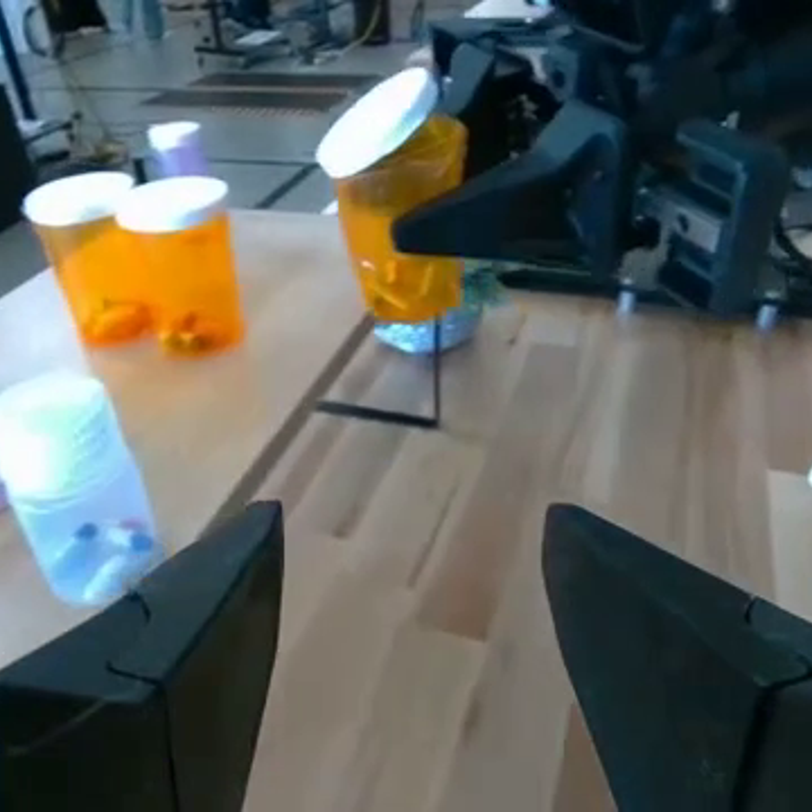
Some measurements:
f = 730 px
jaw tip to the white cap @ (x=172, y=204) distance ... 0.23 meters.
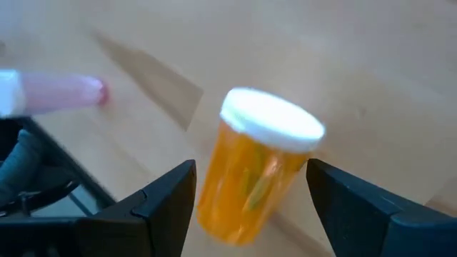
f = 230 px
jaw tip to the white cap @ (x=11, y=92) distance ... 0.15 meters.
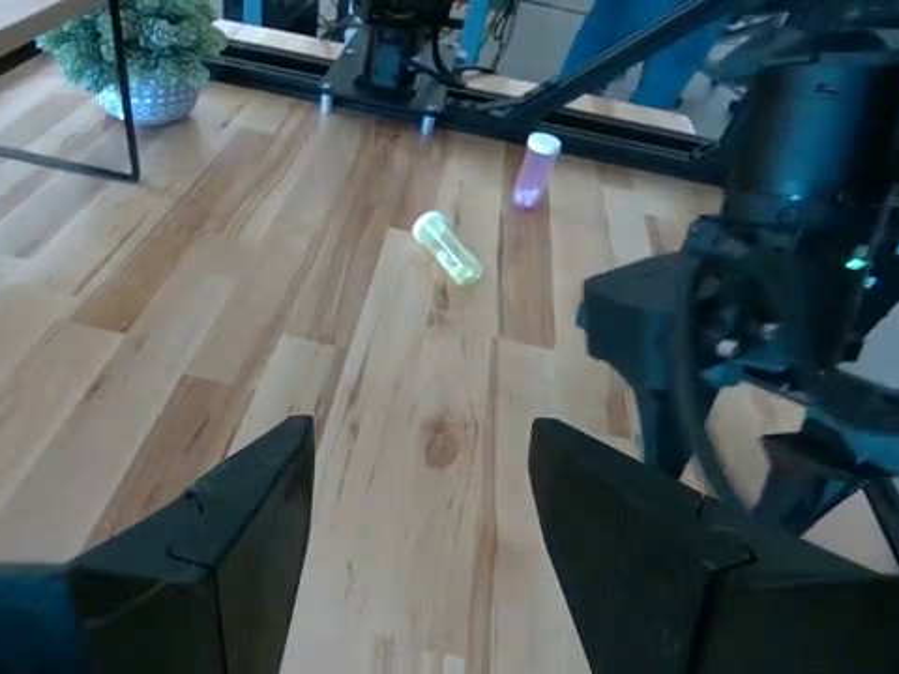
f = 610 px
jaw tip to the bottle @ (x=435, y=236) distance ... 0.36 meters.
